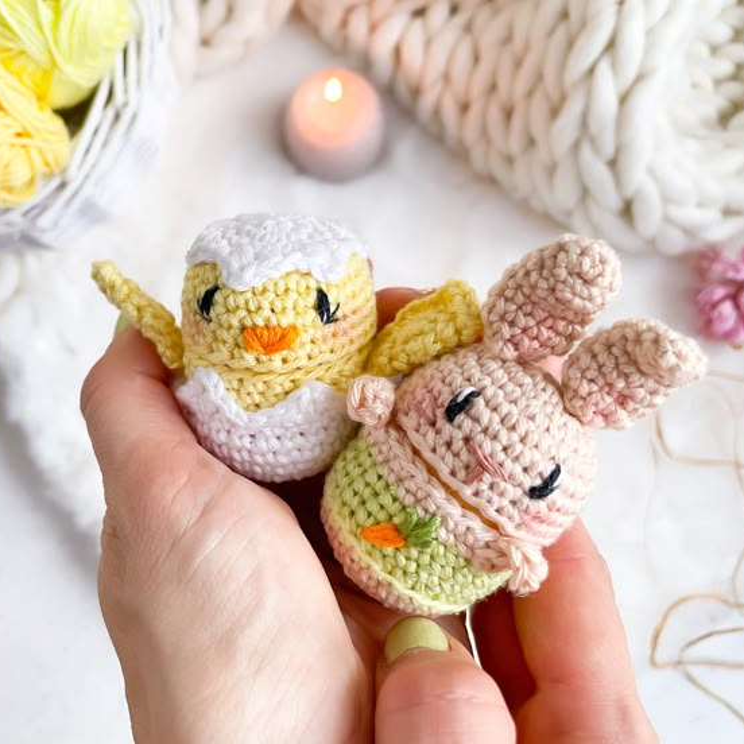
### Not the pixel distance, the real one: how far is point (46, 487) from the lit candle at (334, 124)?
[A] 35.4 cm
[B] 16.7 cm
[B] 16.7 cm

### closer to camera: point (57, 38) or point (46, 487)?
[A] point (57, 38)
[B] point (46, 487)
[A] point (57, 38)

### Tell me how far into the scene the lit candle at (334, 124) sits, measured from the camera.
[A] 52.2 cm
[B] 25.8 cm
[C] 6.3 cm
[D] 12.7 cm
[A] 52.2 cm

